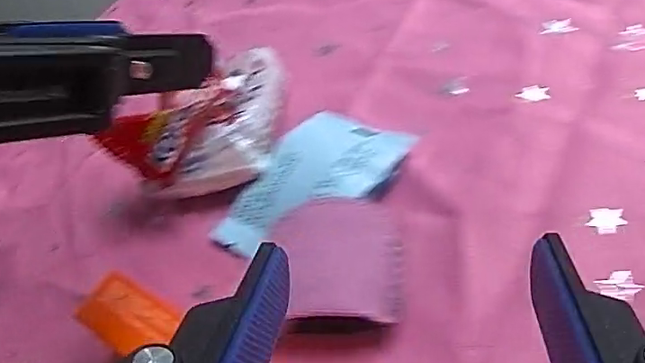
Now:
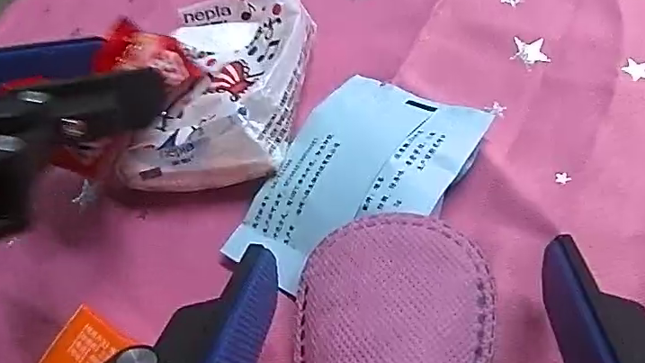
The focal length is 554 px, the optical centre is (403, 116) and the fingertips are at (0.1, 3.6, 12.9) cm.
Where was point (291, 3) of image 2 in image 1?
[269, 58]
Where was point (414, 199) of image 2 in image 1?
[350, 190]
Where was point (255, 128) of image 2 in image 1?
[242, 145]
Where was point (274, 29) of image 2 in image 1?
[255, 78]
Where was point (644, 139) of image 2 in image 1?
[538, 144]
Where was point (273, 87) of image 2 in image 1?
[256, 117]
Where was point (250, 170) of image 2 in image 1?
[238, 176]
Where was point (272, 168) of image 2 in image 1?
[254, 174]
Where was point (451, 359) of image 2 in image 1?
[367, 291]
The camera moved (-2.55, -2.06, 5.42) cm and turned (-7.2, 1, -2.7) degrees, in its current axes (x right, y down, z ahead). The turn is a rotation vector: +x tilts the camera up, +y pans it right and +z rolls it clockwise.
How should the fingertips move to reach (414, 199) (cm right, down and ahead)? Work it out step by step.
In image 1: (350, 190)
Lens distortion: small
Without the rotation = (350, 190) rotated by (7.2, -1, 2.7) degrees = (339, 117)
Disparity in y = 117 - 199 = -82 px
Pixels from centre = 117 - 116 = 1 px
Depth = (focal length · move down - pixels from centre · move ahead) / disparity = (554 · (-2.06) - 1 · 5.42) / (-82) = (-1141.24 - 5.42) / (-82) = -1146.66 / (-82) = 14.0 cm
Right of the camera = (x - centre x) · depth / focal length = (414 - 403) · 14.0 / 554 = 0.3 cm
Down from the camera = (y - centre y) · depth / focal length = (199 - 116) · 14.0 / 554 = 2.1 cm
From the fingertips = (right, down, depth) - fingertips = (0.3, 2.1, 14.0) - (0.1, 3.6, 12.9) = (0.2, -1.5, 1.1) cm
Would closing now pinch that exact spot? maybe
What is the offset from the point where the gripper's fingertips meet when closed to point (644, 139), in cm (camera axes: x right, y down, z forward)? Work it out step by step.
In image 1: (538, 144)
Lens distortion: too large to triangulate
Depth by eye ≈ 15.7 cm
Right of the camera ≈ 7.3 cm
Down from the camera ≈ 0.7 cm
From the fingertips = (right, down, depth) - fingertips = (7.3, 0.7, 15.7) - (0.1, 3.6, 12.9) = (7.2, -2.9, 2.8) cm
Would closing now pinch that exact spot? no
